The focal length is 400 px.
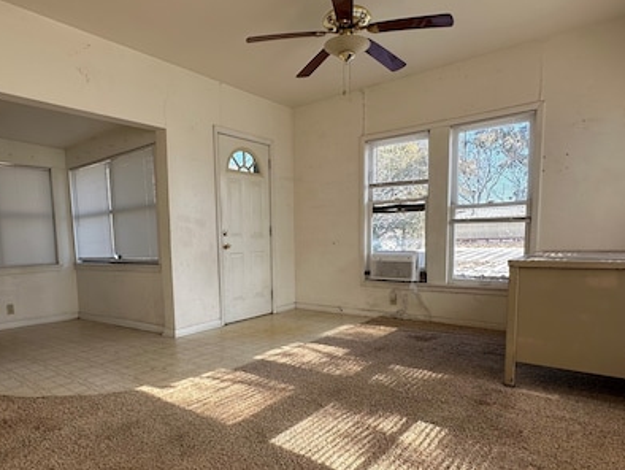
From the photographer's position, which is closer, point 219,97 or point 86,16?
point 86,16

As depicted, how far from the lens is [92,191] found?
5.42 m

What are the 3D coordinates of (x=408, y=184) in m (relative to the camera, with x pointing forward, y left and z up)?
(4.97, -1.10, 0.55)

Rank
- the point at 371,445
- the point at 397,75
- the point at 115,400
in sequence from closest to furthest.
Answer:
the point at 371,445 → the point at 115,400 → the point at 397,75

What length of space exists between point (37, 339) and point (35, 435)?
2773mm

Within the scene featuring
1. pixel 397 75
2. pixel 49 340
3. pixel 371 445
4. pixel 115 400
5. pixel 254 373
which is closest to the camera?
pixel 371 445

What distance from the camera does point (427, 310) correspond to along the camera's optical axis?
479cm

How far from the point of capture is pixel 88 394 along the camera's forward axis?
8.18 feet

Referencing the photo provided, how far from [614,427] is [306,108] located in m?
4.74

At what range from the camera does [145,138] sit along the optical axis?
4.58 metres

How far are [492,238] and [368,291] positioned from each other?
1.55m

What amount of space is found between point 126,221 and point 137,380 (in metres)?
2.79

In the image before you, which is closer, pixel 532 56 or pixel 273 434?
pixel 273 434

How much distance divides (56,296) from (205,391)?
4.00 metres

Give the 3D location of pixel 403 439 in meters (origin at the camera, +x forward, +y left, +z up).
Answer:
(1.97, -0.45, -1.05)

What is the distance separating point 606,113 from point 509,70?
95cm

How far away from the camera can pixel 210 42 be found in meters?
3.84

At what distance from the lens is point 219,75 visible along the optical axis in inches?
181

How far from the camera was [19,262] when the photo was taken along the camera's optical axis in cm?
504

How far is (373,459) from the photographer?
1776 mm

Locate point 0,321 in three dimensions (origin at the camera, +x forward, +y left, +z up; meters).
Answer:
(4.72, 4.01, -1.11)

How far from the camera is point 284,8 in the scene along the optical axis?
133 inches

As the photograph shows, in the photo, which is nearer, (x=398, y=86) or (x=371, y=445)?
(x=371, y=445)
